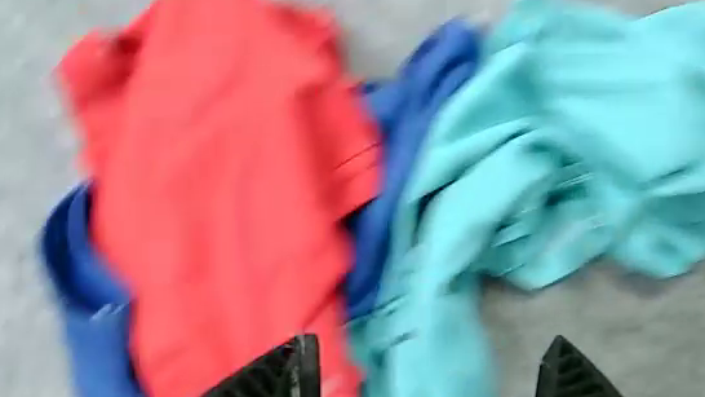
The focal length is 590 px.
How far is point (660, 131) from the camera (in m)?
0.22
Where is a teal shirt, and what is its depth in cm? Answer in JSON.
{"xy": [604, 133], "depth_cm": 22.6}
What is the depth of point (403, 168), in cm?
23.9
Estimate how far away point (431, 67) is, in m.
0.24
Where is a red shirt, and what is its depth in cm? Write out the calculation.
Position in the image: (211, 166)
Opposite edges: (106, 258), (358, 206)
Span in pixels = √((358 − 106)² + (258 − 206)²) = 257 px
Real span ≈ 11.0 cm
Distance = focal length × real span ÷ span in pixels = 590 × 11.0 ÷ 257 = 25.3 cm
